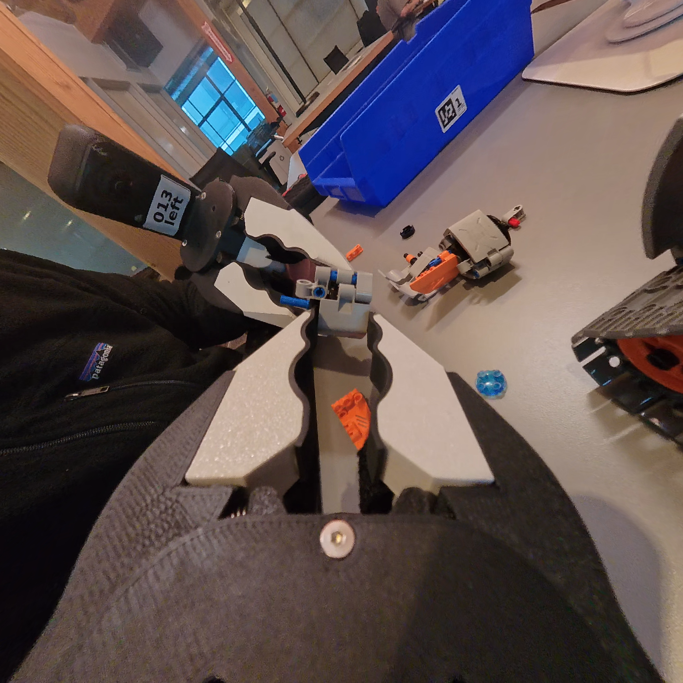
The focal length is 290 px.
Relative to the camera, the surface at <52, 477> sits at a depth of 7.4 in.
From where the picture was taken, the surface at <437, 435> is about 2.9 in away.
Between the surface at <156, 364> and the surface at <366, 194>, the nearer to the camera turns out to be the surface at <156, 364>.
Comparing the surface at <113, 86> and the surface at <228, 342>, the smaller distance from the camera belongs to the surface at <228, 342>.
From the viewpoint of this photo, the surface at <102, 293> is 12.8 in away.
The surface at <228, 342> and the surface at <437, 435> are 15.5 in apart.
